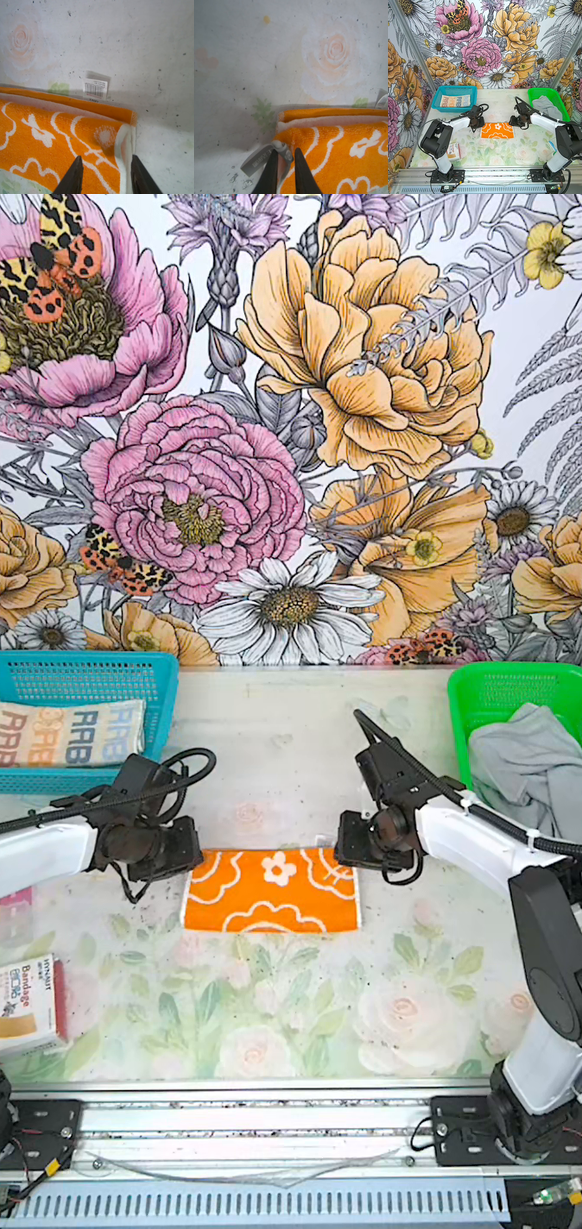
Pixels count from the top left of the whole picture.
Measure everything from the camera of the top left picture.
Query: Along the gripper frame's vertical axis, how far is the barcode label seen at x=95, y=89 from where the gripper points?
A. 29mm down
B. 29mm up
Result: B
Query: How far do the fingertips need to slide left or right to match up with the barcode label seen at x=95, y=89?
Result: 12mm to the left.
Query: How far to go forward till I'm level with the barcode label seen at x=95, y=89?
A. 130mm
B. 65mm
C. 92mm
Result: B
